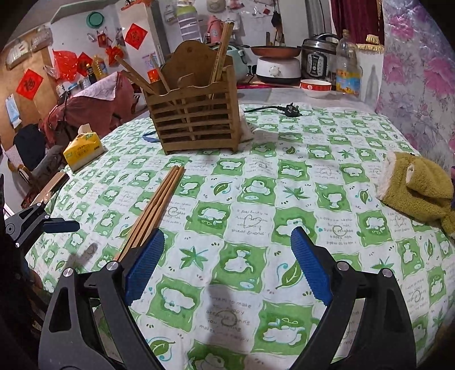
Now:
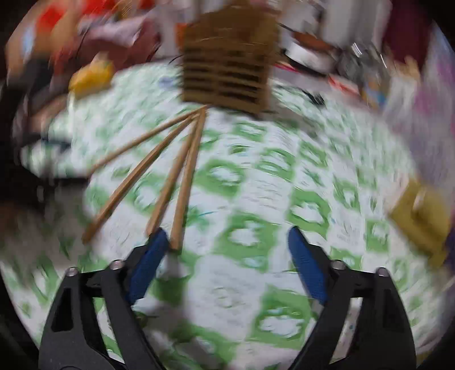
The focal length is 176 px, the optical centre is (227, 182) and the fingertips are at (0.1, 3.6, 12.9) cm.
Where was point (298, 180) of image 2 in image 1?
[280, 201]
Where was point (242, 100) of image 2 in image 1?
[218, 139]
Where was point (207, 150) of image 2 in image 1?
[195, 195]
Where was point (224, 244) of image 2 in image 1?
[221, 274]
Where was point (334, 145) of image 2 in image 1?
[313, 152]
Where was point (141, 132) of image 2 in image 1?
[136, 191]
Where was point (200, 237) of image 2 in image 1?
[200, 272]
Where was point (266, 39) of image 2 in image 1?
[223, 76]
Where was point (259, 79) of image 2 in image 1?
[228, 115]
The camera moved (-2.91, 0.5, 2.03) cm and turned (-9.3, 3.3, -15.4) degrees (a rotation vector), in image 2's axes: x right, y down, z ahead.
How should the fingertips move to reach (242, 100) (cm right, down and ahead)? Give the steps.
In image 1: (218, 139)
Lens distortion: too large to triangulate
Depth by eye ≈ 24.4 cm
Right of the camera ≈ 2.2 cm
Down from the camera ≈ -12.3 cm
From the fingertips = (right, down, depth) − fingertips = (2.2, -12.3, 24.4) − (0.1, 3.6, 12.9) = (2.1, -15.9, 11.5) cm
Between the fingers? no
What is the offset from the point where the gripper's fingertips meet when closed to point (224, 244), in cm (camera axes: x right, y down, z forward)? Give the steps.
In image 1: (221, 274)
Lens distortion: too large to triangulate
Depth by eye ≈ 12.4 cm
Right of the camera ≈ -0.2 cm
Down from the camera ≈ 4.6 cm
From the fingertips = (right, down, depth) − fingertips = (-0.2, 4.6, 12.4) − (0.1, 3.6, 12.9) = (-0.3, 1.0, -0.5) cm
Between the fingers? yes
